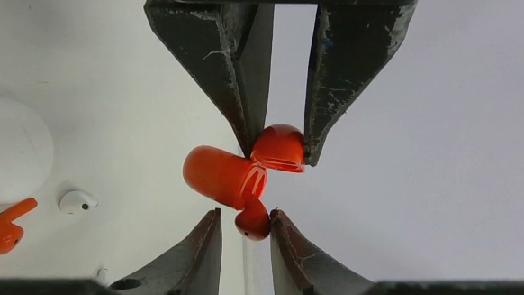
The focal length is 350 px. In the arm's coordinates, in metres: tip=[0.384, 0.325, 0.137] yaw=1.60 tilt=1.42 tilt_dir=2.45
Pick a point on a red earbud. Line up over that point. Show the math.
Red earbud: at (3, 237)
Where the gripper would land: (16, 206)
Gap right in the picture: about -0.011 m
Gap up in the picture: about -0.014 m
Picture right, in the arm's axes = (cos(yaw), sin(yaw)) = (cos(1.60), sin(1.60)) = (-0.029, 1.000)
Picture up, in the arm's axes = (-sin(yaw), cos(yaw)) = (-1.000, -0.029)
Move = gap right * picture right + gap up * picture up = -0.011 * (-0.029, 1.000) + (-0.014) * (-1.000, -0.029) = (0.014, -0.011) m
Target = tip + move = (0.384, 0.325) + (0.014, -0.011) = (0.398, 0.314) m
Distance to move = sqrt(0.014^2 + (-0.011)^2) = 0.018 m
Lined up before moving (within 0.02 m)? 0.018 < 0.02, so yes
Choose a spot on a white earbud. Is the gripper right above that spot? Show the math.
White earbud: at (75, 202)
Where the gripper would land: (16, 206)
Gap right in the picture: about 0.034 m
Gap up in the picture: about -0.002 m
Picture right, in the arm's axes = (cos(yaw), sin(yaw)) = (cos(1.60), sin(1.60)) = (-0.029, 1.000)
Picture up, in the arm's axes = (-sin(yaw), cos(yaw)) = (-1.000, -0.029)
Move = gap right * picture right + gap up * picture up = 0.034 * (-0.029, 1.000) + (-0.002) * (-1.000, -0.029) = (0.001, 0.034) m
Target = tip + move = (0.384, 0.325) + (0.001, 0.034) = (0.385, 0.359) m
Distance to move = sqrt(0.001^2 + 0.034^2) = 0.034 m
Lined up (within 0.02 m)? 0.034 >= 0.02, so no
